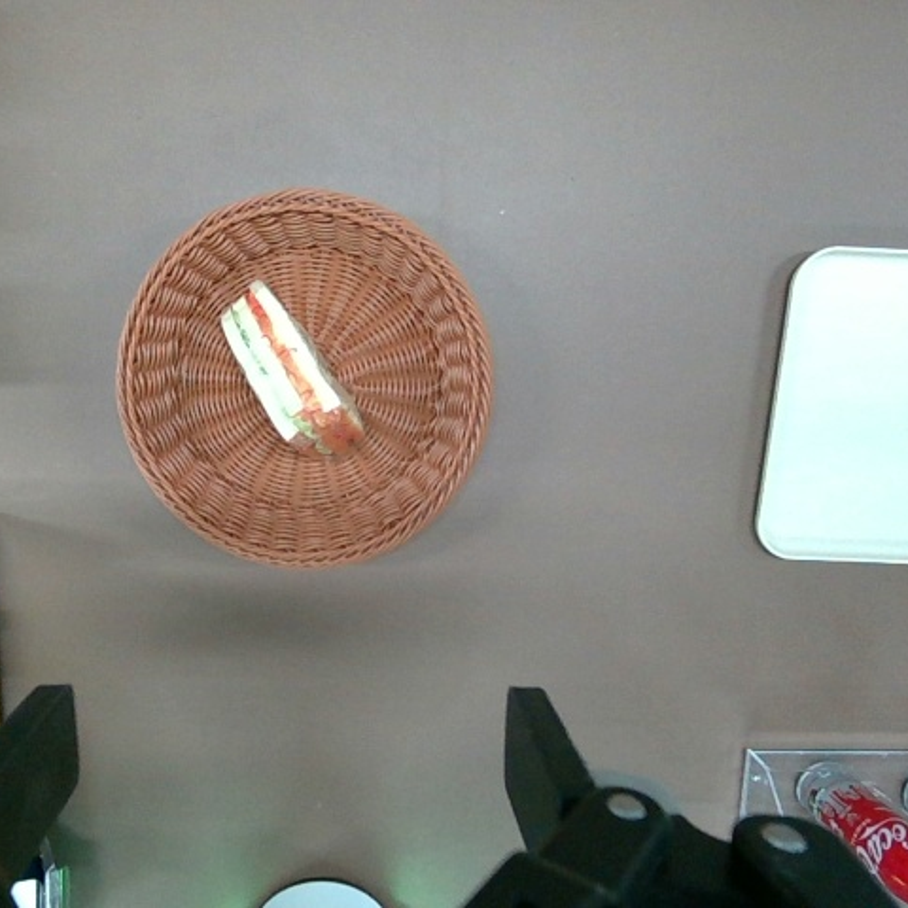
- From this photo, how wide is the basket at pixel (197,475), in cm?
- 29.3 cm wide.
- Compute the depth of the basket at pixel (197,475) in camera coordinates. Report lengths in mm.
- 614 mm from the camera.
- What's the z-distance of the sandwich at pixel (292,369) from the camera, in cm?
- Depth: 51.8 cm.
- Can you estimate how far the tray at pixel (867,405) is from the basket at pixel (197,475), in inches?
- Straight line: 22.5 in.
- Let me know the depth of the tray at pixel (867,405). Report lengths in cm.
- It's 62.2 cm away.
